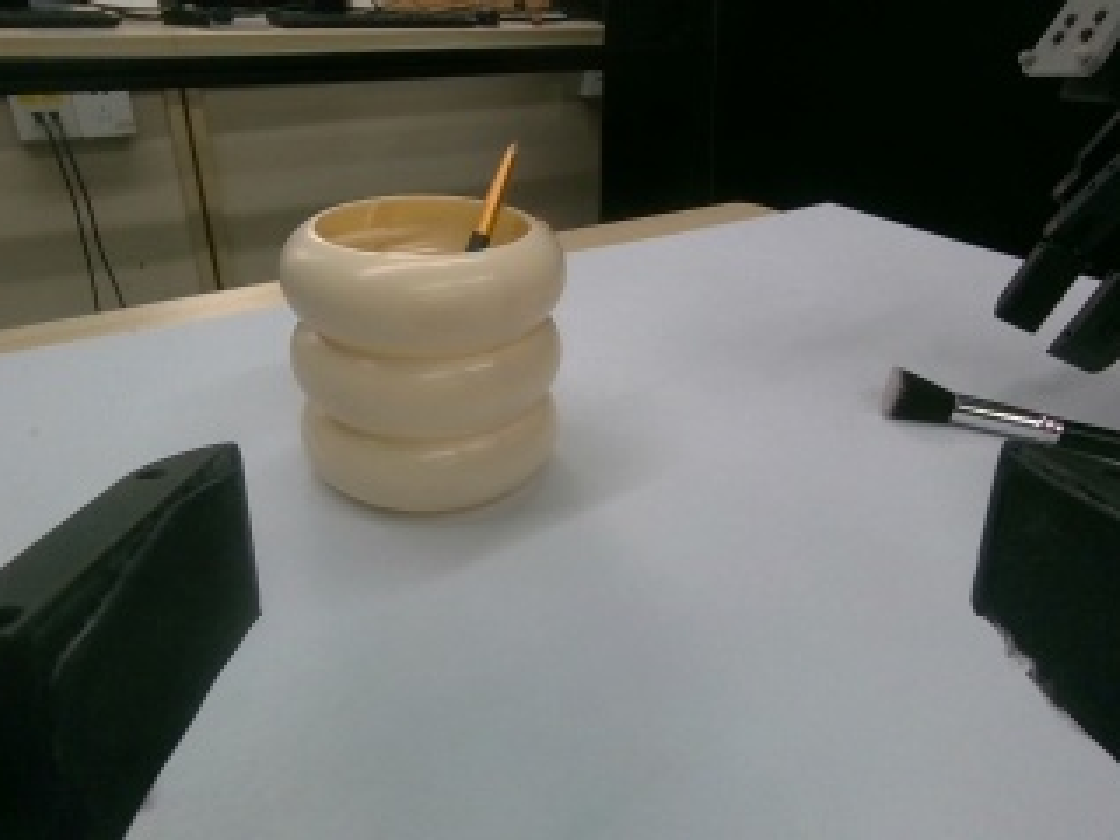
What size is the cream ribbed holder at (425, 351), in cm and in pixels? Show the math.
True span ≈ 9.6 cm
Edge pixels: (292, 355), (558, 355)
Span in the image = 558 − 292 = 266 px
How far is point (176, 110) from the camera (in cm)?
132.5
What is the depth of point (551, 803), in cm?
18.7
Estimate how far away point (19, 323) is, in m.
1.300
